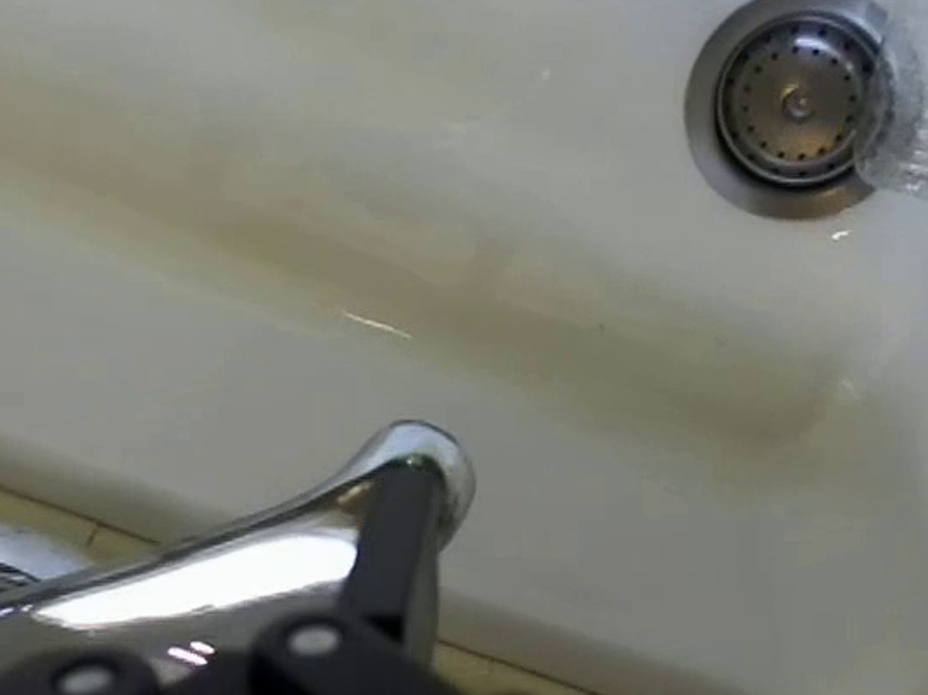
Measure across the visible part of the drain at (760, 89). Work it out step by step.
Real size ≈ 9.2 cm
Edges: (695, 69), (880, 126)
Apparent size = √((880 - 695)² + (126 - 69)²) = 194 px
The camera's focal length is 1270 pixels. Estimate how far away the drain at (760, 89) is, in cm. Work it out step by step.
Distance = focal length × real size / apparent size = 1270 × 9.2 / 194 = 60.2 cm
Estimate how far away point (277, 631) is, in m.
0.115
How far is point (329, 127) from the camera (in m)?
0.633
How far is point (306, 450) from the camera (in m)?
0.591
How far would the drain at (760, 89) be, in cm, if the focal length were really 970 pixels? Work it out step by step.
Distance = focal length × real size / apparent size = 970 × 9.2 / 194 = 46.0 cm
